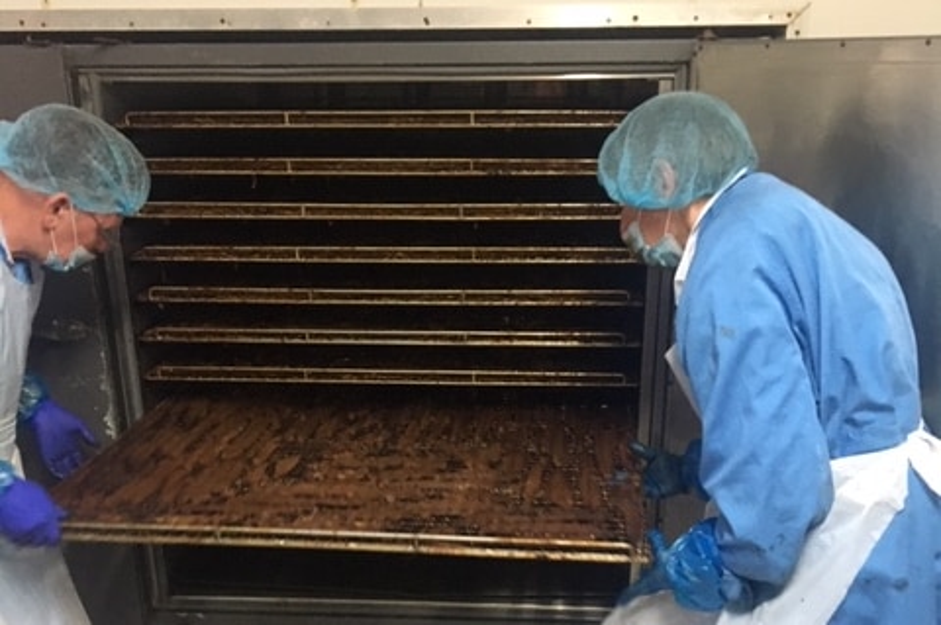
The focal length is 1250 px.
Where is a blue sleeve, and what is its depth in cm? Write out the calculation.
Location: (755, 402)
Edge pixels: (736, 230), (779, 586)
Size in pixels = sqrt((779 - 736)^2 + (586 - 230)^2) = 359 px
Real size: about 53.4 cm
Depth = focal length * real size / size in pixels = 1250 * 53.4 / 359 = 185.9 cm
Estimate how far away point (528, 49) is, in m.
2.217
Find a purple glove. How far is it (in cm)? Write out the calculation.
Location: (59, 437)
Edge pixels: (44, 400), (75, 469)
Size in pixels = sqrt((75 - 44)^2 + (469 - 400)^2) = 76 px
Real size: about 14.6 cm
Depth = focal length * real size / size in pixels = 1250 * 14.6 / 76 = 240.1 cm
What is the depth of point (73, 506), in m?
2.161
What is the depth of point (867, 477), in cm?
194.3
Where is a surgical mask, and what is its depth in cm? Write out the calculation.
Location: (73, 257)
Edge pixels: (53, 269), (77, 228)
Size in pixels = sqrt((77 - 53)^2 + (269 - 228)^2) = 48 px
Real size: about 8.3 cm
Depth = focal length * real size / size in pixels = 1250 * 8.3 / 48 = 216.1 cm
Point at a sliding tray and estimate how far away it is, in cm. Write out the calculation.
Location: (365, 480)
Edge pixels: (65, 480), (636, 480)
Size in pixels = 636 - 65 = 571 px
Real size: about 103.9 cm
Depth = focal length * real size / size in pixels = 1250 * 103.9 / 571 = 227.5 cm
